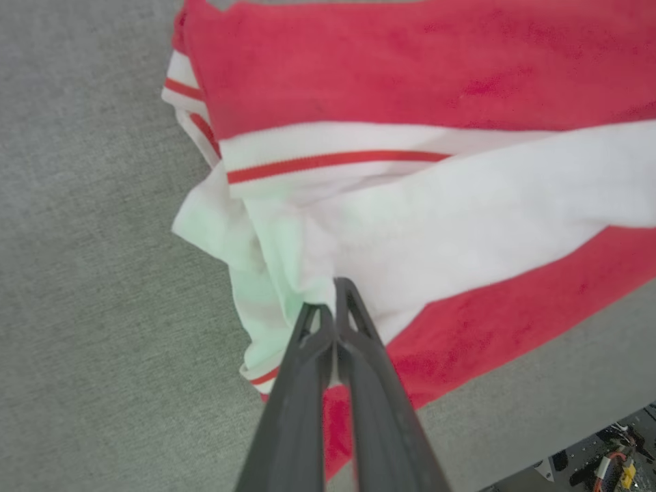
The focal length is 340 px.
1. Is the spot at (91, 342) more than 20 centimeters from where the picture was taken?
No.
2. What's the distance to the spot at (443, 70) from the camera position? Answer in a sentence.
The camera sees the spot at (443, 70) at a depth of 13.2 centimeters.
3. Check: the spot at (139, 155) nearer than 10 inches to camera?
Yes.
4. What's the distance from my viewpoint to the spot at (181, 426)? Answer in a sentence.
Relative to the camera, the spot at (181, 426) sits at a depth of 14.8 centimeters.
